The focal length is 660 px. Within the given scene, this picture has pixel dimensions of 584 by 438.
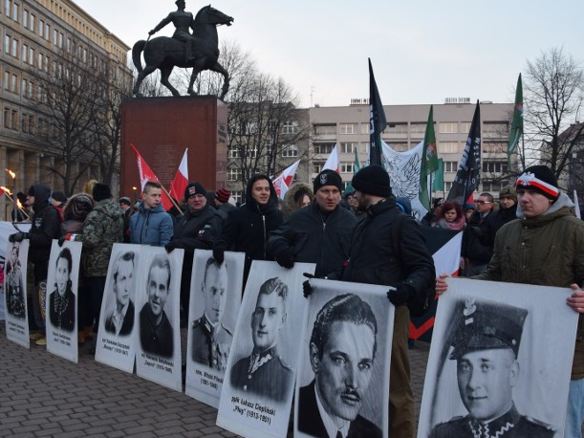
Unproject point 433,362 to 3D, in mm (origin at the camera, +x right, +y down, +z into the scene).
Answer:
(812, 826, 3759)

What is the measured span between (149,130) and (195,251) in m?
10.5

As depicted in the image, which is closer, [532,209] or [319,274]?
[532,209]

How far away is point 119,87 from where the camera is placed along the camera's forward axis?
182ft

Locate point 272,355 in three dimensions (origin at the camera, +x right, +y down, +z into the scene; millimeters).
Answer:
(-145, 1038, 4986)

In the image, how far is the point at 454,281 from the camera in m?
3.75

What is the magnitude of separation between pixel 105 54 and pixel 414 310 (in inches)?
2687

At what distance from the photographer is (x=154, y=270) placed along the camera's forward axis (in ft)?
22.1

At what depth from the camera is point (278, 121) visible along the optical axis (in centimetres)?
5549

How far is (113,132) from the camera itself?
53.8m

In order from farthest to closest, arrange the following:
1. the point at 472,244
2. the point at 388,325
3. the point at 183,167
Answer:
the point at 183,167
the point at 472,244
the point at 388,325

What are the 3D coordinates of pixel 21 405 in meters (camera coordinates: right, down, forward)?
(-2.44, 1.68, 5.91)

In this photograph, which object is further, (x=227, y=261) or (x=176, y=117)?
(x=176, y=117)

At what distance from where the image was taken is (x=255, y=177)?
621cm

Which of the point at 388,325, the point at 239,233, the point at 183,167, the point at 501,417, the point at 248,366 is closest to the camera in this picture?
the point at 501,417

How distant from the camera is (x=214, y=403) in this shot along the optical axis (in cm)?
584

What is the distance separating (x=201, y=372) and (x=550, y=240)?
140 inches

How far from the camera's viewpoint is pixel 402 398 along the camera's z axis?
167 inches

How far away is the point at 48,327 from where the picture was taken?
8.13m

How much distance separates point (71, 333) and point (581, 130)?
45400 millimetres

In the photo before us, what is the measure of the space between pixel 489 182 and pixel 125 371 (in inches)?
1603

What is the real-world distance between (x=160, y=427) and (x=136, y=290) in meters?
1.98

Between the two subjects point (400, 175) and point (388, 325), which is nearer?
point (388, 325)
